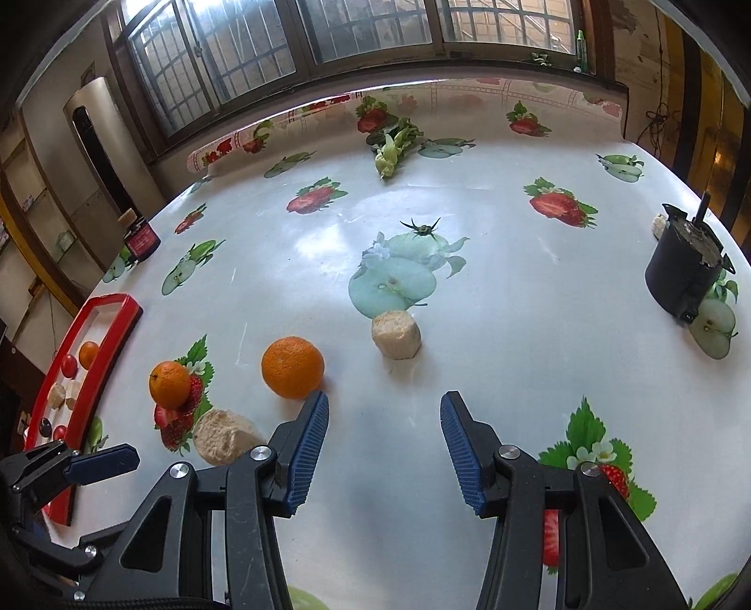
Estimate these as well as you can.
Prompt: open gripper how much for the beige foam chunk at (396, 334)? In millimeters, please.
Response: 26 mm

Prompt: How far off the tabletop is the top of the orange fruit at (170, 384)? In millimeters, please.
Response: 29 mm

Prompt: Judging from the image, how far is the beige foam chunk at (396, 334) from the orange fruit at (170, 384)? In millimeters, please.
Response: 157 mm

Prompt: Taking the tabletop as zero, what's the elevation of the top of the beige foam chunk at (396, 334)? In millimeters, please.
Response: 19 mm

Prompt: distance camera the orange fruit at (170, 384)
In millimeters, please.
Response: 156 mm

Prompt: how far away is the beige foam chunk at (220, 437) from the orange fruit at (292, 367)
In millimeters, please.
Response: 54 mm

